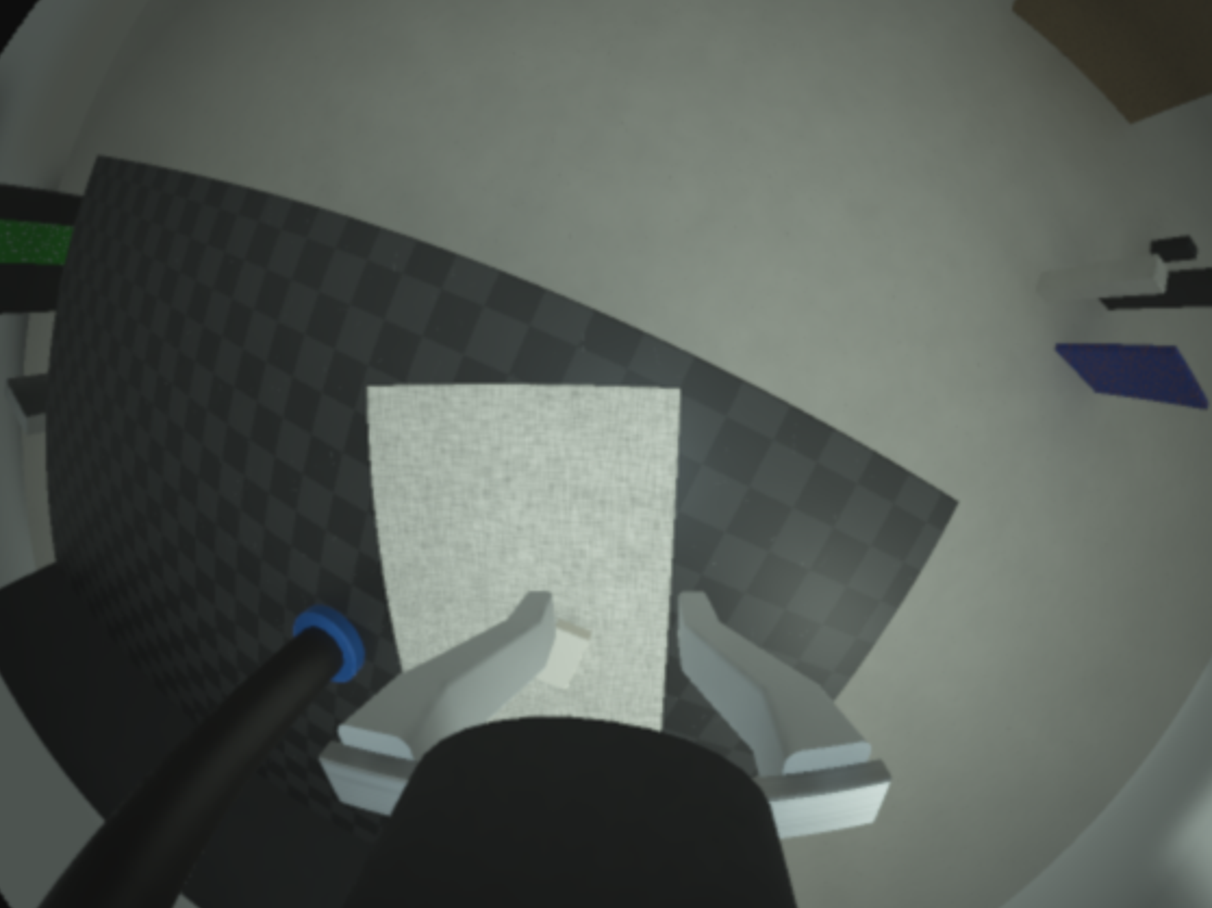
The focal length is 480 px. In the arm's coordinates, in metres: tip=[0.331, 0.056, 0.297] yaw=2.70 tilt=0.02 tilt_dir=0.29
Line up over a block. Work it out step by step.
Block: pixel (565, 654)
Spot straight below the gripper: (641, 458)
Gap right in the image ~ -0.070 m
Gap up in the image ~ -0.175 m
Image right, in the arm's axes = (cos(yaw), sin(yaw)) = (cos(2.70), sin(2.70)) = (-0.904, 0.427)
Image up, in the arm's axes = (-sin(yaw), cos(yaw)) = (-0.427, -0.904)
Move = gap right * image right + gap up * image up = -0.070 * (-0.904, 0.427) + (-0.175) * (-0.427, -0.904) = (0.138, 0.128) m
Goal = tip + move = (0.331, 0.056) + (0.138, 0.128) = (0.469, 0.184) m
Length of the move = sqrt(0.138**2 + 0.128**2) = 0.188 m
Lined up before moving (within 0.02 m)? 0.188 >= 0.02, so no
